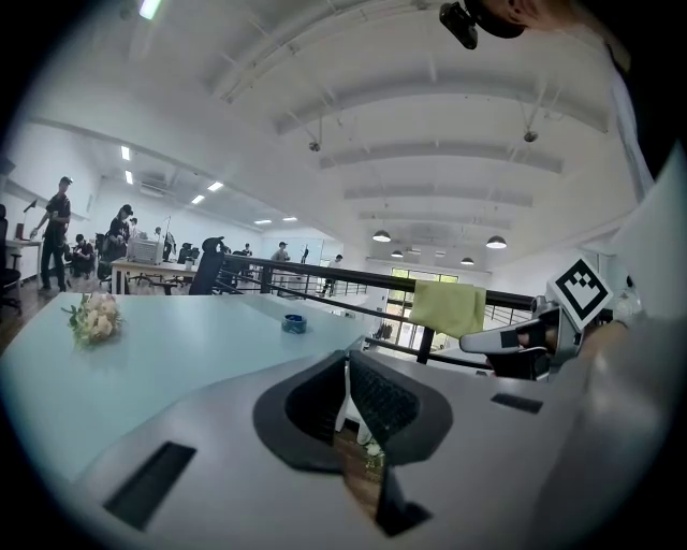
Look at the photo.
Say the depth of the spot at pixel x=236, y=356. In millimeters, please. 324 millimeters from the camera.
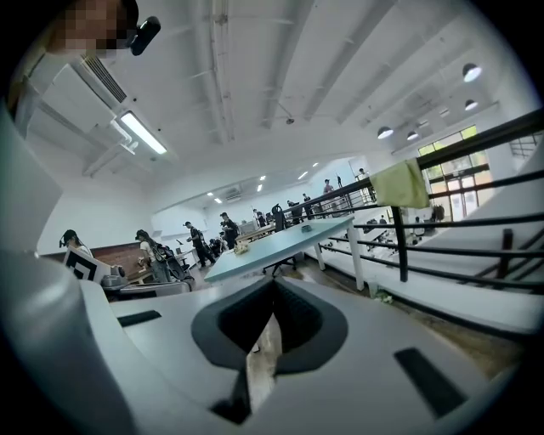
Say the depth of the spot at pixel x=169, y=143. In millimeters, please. 2397 millimeters from the camera.
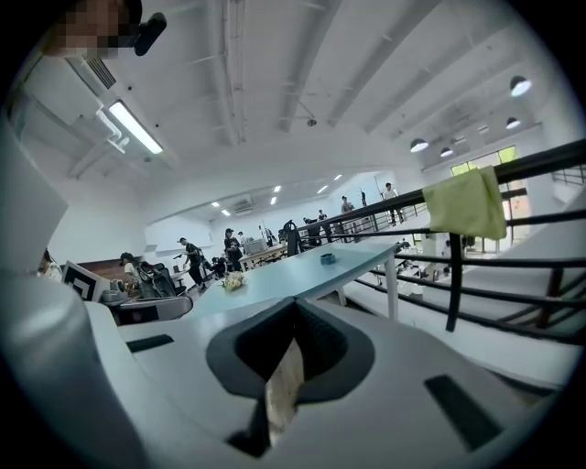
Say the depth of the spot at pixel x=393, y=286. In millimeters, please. 720 millimeters from the camera.
